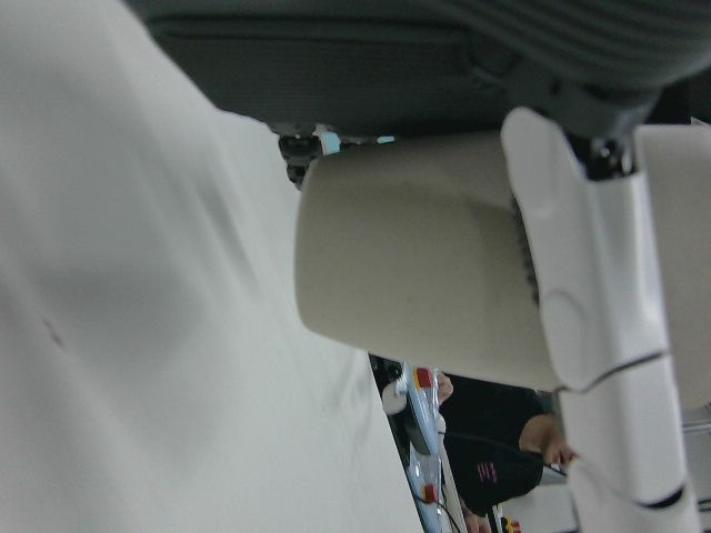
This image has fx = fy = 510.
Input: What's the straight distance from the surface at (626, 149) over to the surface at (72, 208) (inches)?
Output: 7.2
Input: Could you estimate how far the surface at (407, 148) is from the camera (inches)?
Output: 4.5
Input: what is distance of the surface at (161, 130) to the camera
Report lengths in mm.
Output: 251
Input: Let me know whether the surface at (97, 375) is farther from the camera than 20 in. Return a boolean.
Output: false
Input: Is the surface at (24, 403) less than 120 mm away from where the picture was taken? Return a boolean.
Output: false
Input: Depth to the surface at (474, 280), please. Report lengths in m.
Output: 0.102
